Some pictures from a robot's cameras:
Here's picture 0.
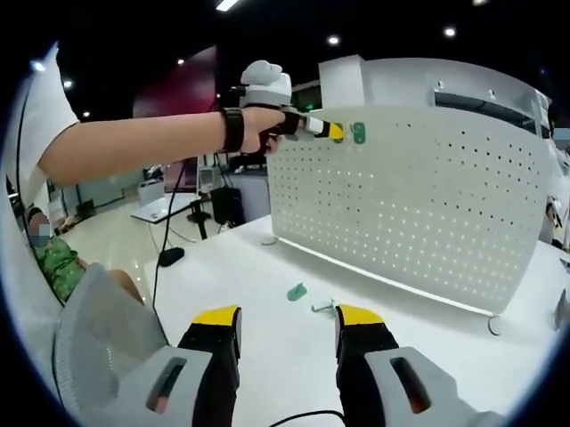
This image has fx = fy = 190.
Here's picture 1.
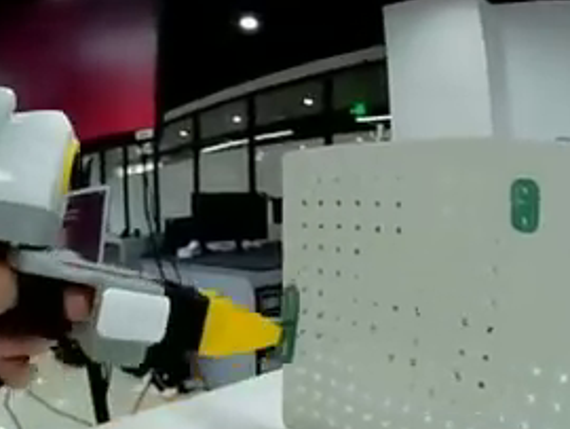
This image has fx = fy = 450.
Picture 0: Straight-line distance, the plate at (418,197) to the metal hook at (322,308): 27.5 cm.
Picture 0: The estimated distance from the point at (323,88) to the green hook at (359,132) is 279.8 cm.
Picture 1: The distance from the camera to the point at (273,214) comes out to 443.2 cm.
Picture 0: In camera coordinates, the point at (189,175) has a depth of 76.4 cm.
